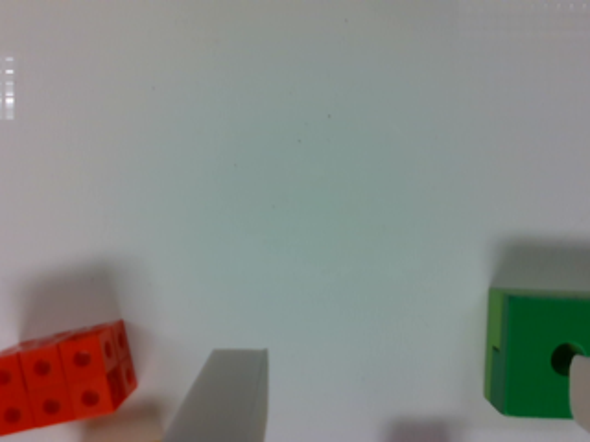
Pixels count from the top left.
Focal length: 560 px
Camera distance of the point at (491, 225)? -> 11.9 in
What distance separates the point at (146, 321) from the point at (465, 415)? -> 7.1 in
distance from the point at (491, 225) to the point at (166, 312)? -> 7.1 in
From this vantage point, how far off is the point at (166, 312)? -> 12.0 in
